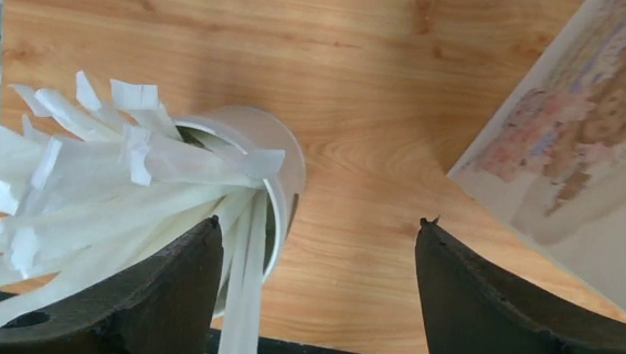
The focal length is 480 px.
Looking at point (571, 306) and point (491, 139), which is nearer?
point (571, 306)

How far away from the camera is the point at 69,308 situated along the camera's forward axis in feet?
0.269

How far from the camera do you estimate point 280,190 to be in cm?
24.5

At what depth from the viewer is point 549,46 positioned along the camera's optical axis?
0.349m

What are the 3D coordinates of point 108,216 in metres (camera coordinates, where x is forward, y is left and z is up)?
(0.184, 0.078, -0.015)

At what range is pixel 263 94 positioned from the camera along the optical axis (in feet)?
1.224

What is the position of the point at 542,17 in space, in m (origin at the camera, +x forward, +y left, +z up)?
(0.350, -0.171, 0.120)

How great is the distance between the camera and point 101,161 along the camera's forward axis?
0.529 feet

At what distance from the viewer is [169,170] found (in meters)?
0.160

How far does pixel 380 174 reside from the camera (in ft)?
1.245

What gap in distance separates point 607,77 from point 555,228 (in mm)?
103

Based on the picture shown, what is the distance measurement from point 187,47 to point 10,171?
218 millimetres

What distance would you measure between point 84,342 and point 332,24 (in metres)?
0.330

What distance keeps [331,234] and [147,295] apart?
0.308m

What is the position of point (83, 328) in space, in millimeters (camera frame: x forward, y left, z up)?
(68, 33, -21)

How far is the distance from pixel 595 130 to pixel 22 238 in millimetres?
246

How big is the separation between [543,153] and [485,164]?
2.48 inches

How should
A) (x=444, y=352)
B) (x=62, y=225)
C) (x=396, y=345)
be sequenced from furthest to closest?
(x=396, y=345) → (x=62, y=225) → (x=444, y=352)

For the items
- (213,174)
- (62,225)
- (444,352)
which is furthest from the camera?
(213,174)

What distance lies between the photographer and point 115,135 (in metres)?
0.165

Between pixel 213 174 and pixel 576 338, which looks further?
pixel 213 174

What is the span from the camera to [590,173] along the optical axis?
0.207 m

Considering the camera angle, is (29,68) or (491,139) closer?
(491,139)
